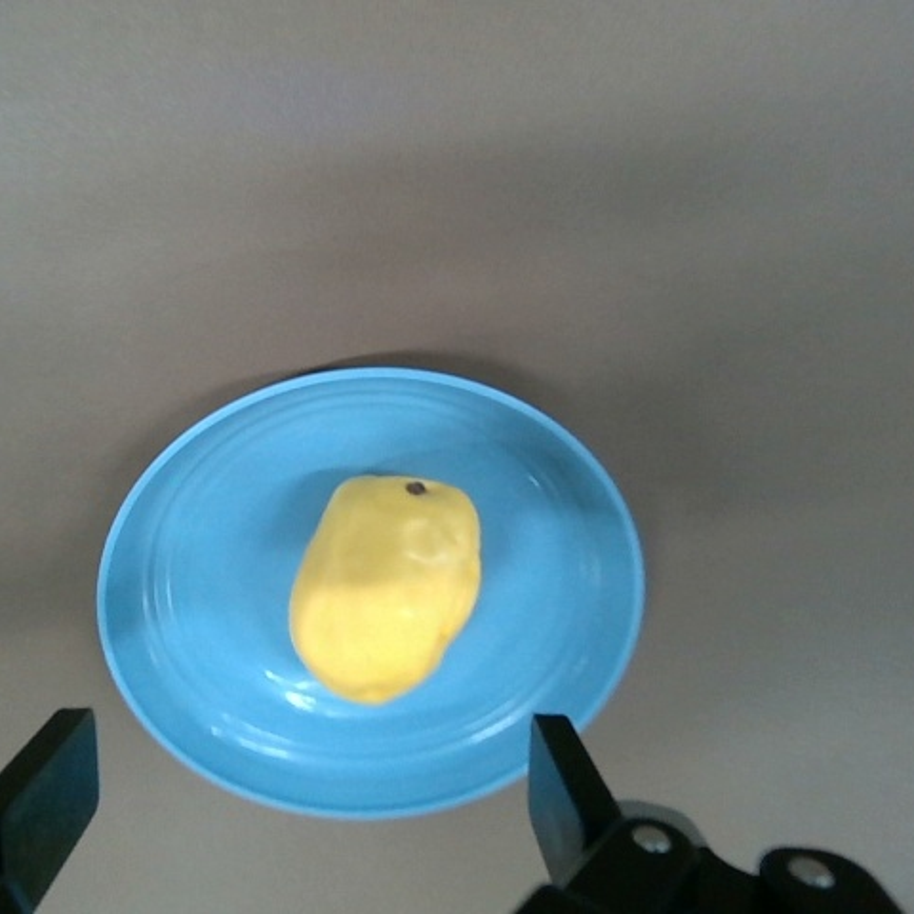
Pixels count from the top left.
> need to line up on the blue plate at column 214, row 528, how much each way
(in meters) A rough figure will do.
Just 0.05 m to the left and 0.02 m up.
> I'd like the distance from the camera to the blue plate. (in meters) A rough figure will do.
0.27 m, roughly.
